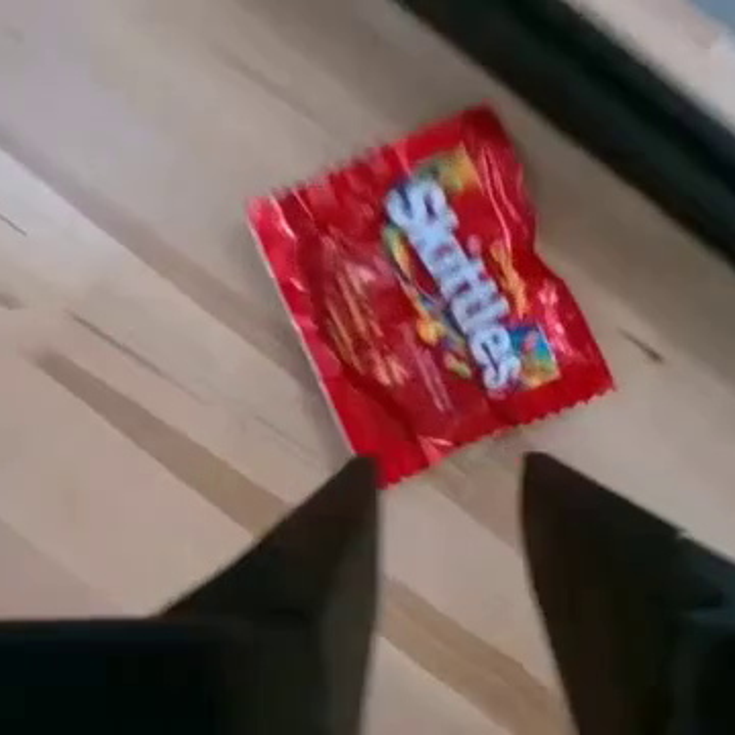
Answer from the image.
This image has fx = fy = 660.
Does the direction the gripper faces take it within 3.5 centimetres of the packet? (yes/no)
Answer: yes
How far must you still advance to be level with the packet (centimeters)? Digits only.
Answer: 7.3
